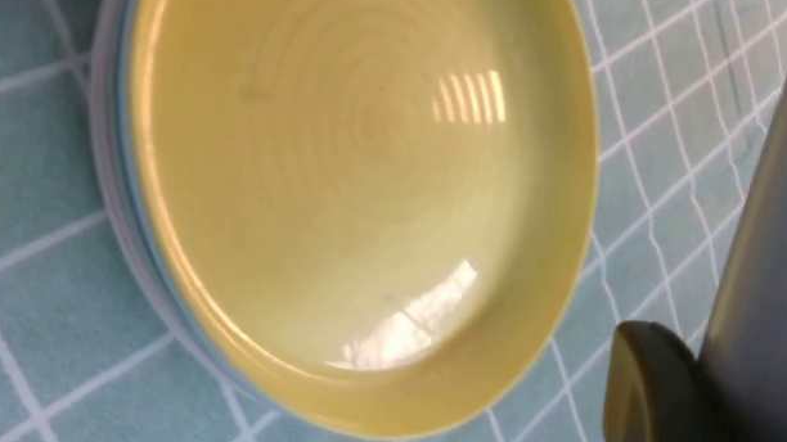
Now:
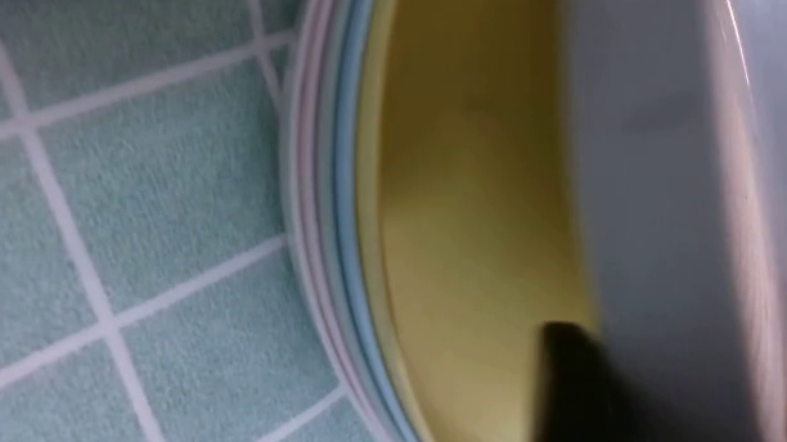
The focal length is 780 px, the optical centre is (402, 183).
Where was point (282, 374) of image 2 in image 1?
[119, 318]
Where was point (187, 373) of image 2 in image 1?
[34, 318]
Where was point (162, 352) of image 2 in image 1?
[11, 301]
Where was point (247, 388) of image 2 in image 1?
[88, 330]
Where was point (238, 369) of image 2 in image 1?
[79, 315]
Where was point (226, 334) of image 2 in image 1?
[66, 287]
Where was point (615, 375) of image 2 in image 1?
on the gripper
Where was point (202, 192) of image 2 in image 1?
[34, 175]
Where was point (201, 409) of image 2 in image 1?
[49, 346]
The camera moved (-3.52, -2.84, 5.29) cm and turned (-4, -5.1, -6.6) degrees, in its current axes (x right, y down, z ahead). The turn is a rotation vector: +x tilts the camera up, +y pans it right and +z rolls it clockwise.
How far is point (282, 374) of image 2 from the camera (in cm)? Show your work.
Match in image 1: (119, 318)
Lens distortion: small
Corrected for the turn = (119, 318) rotated by (4, 5.1, 6.6) degrees = (187, 231)
Disparity in y = 231 − 374 = -143 px
Pixels from centre = 231 − 183 = 48 px
Depth = (focal length × move down − pixels from centre × move ahead) / disparity = (780 × (-2.84) − 48 × 5.29) / (-143) = (-2215.2 − 253.92) / (-143) = -2469.12 / (-143) = 17.3 cm
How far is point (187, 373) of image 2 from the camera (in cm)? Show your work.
Match in image 1: (34, 318)
Lens distortion: small
Corrected for the turn = (34, 318) rotated by (4, 5.1, 6.6) degrees = (109, 221)
Disparity in y = 221 − 373 = -152 px
Pixels from centre = 221 − 183 = 38 px
Depth = (focal length × move down − pixels from centre × move ahead) / disparity = (780 × (-2.84) − 38 × 5.29) / (-152) = (-2215.2 − 201.02) / (-152) = -2416.22 / (-152) = 15.9 cm
